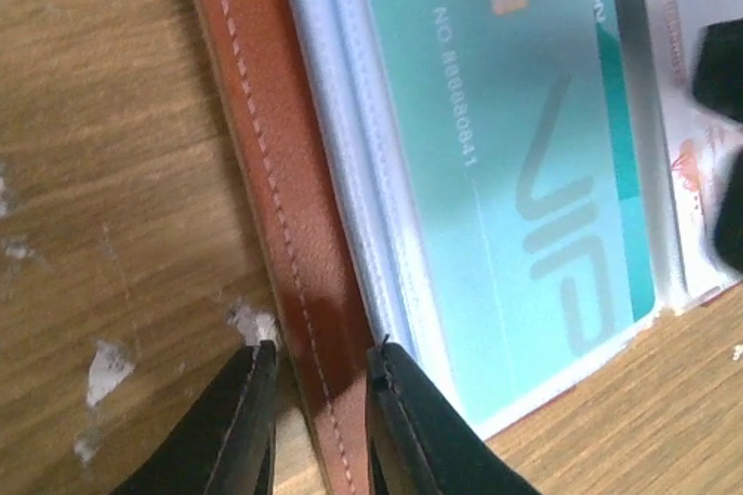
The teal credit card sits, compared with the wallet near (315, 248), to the right in the photo.
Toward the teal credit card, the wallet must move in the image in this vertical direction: up.
